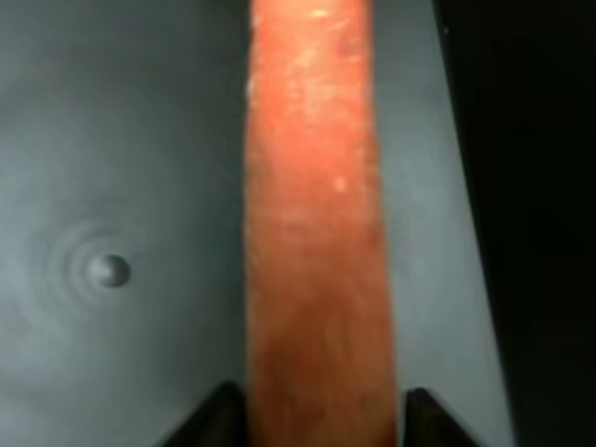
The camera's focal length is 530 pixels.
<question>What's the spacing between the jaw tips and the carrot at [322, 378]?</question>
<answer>22 millimeters</answer>
